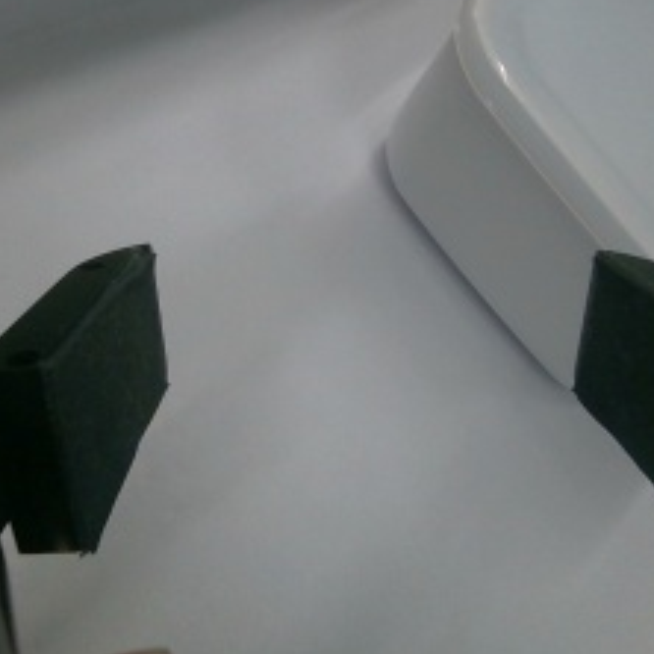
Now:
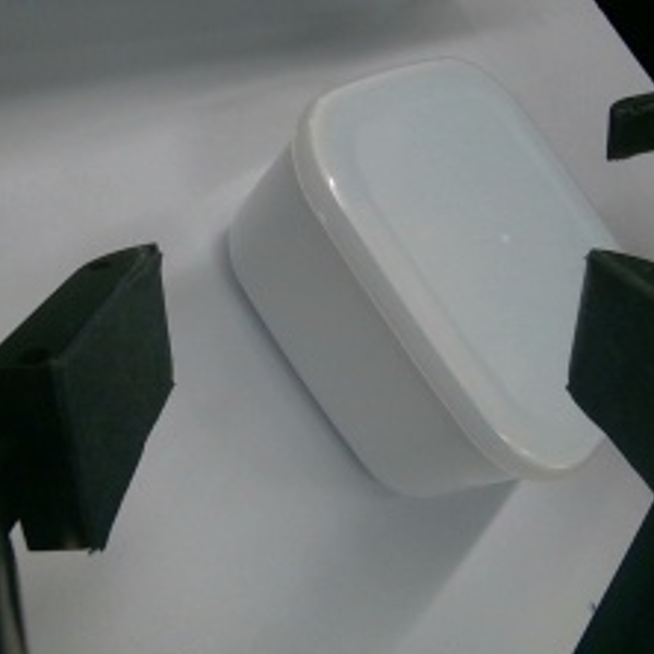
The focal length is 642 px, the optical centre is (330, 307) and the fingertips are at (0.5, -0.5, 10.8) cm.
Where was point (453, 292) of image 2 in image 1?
[645, 174]
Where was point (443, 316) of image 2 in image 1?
[637, 200]
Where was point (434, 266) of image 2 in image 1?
[621, 147]
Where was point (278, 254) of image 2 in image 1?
[442, 158]
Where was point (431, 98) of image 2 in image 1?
out of view
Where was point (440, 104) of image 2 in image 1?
out of view
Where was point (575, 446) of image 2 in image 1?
out of view
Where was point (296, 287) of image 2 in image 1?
[463, 189]
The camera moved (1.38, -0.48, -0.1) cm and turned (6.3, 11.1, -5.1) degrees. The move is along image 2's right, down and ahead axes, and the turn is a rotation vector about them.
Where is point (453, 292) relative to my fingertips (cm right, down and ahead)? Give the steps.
Same point in image 1: (645, 174)
Lens distortion: small
Corrected for the turn = (645, 174) rotated by (-6.3, -11.1, 5.1) degrees = (506, 274)
Shift in x = 506 - 453 = 53 px
Pixels from centre = 506 - 330 = 176 px
Depth = (focal length * move right - pixels from centre * move ahead) / shift = (642 * 1.38 - 176 * (-0.1)) / 53 = (885.96 - (-17.6)) / 53 = 903.56 / 53 = 17.0 cm
Right of the camera = (x - centre x) * depth / focal length = (453 - 330) * 17.0 / 642 = 3.3 cm
Down from the camera = (y - centre y) * depth / focal length = (292 - 307) * 17.0 / 642 = -0.4 cm
Offset = (right, down, depth) - fingertips = (3.3, -0.4, 17.0) - (0.5, -0.5, 10.8) = (2.8, 0.1, 6.2) cm
Is that point where the fingertips would close? no
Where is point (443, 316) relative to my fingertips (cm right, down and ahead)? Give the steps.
Same point in image 1: (637, 200)
Lens distortion: small
Corrected for the turn = (637, 200) rotated by (-6.3, -11.1, 5.1) degrees = (498, 297)
Shift in x = 498 - 443 = 55 px
Pixels from centre = 498 - 330 = 168 px
Depth = (focal length * move right - pixels from centre * move ahead) / shift = (642 * 1.38 - 168 * (-0.1)) / 55 = (885.96 - (-16.8)) / 55 = 902.76 / 55 = 16.4 cm
Right of the camera = (x - centre x) * depth / focal length = (443 - 330) * 16.4 / 642 = 2.9 cm
Down from the camera = (y - centre y) * depth / focal length = (316 - 307) * 16.4 / 642 = 0.2 cm
Offset = (right, down, depth) - fingertips = (2.9, 0.2, 16.4) - (0.5, -0.5, 10.8) = (2.4, 0.7, 5.6) cm
Is that point where the fingertips would close? no
